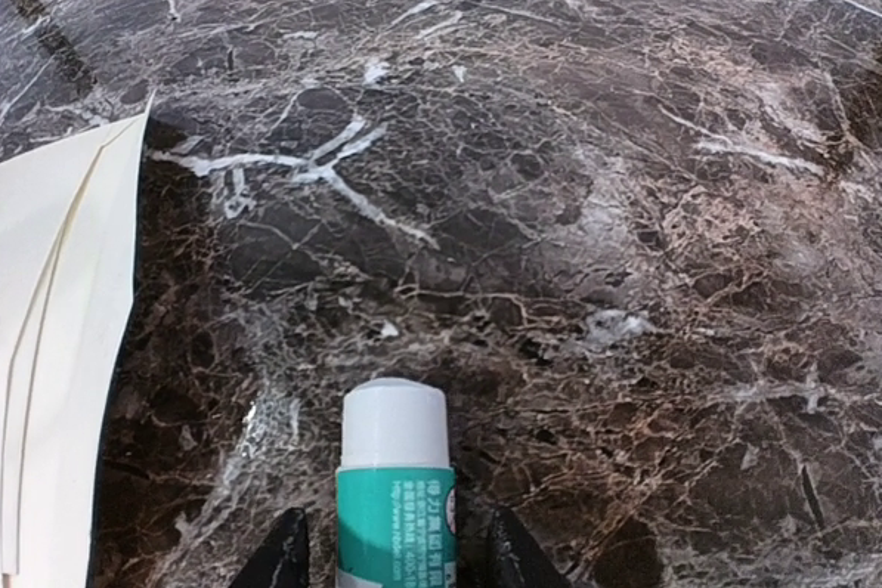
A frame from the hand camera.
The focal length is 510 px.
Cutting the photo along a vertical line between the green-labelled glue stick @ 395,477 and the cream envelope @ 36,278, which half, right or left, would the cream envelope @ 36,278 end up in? Left
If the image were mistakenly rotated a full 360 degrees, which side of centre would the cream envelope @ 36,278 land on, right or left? Left
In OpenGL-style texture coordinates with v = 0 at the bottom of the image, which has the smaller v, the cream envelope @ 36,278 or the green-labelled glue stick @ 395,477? The green-labelled glue stick
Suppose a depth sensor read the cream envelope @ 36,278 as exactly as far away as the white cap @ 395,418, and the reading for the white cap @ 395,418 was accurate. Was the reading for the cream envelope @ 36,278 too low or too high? Too low
